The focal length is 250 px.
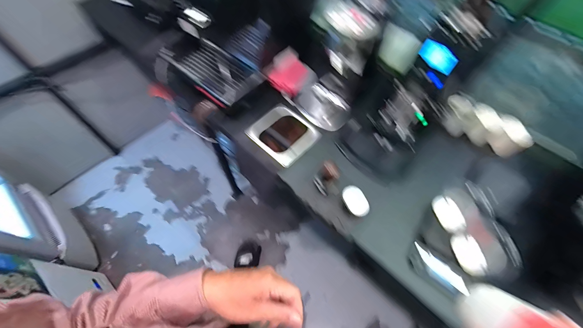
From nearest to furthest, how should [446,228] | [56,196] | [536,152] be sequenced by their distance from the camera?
[446,228]
[536,152]
[56,196]

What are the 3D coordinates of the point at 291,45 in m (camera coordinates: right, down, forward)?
(-0.001, -0.435, 0.912)

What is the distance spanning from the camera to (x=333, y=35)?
2.280 ft

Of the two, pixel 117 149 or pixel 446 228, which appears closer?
pixel 446 228

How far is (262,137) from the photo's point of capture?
2.654 ft

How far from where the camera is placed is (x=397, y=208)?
29.27 inches

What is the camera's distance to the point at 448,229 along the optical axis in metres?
0.624

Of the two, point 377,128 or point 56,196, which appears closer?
point 377,128

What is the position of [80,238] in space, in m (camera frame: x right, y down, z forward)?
(-1.449, 0.511, 1.709)

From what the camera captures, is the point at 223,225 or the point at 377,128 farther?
the point at 223,225

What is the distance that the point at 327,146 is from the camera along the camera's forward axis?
0.783 meters

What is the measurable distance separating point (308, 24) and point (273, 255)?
1.219 metres

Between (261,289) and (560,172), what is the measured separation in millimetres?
999

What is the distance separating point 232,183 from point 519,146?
1.447 meters

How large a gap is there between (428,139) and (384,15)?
15.25 inches

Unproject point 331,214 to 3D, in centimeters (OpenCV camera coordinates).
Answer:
(11.1, 14.1, 69.3)

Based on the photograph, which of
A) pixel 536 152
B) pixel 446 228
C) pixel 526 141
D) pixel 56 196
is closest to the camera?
pixel 446 228

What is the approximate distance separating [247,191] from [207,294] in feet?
4.219

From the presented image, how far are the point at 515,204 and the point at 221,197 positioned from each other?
59.11 inches

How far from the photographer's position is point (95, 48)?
1193mm

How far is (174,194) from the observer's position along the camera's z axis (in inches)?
70.75

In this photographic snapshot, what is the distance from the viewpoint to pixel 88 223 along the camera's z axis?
5.012ft

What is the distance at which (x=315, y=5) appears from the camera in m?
0.841
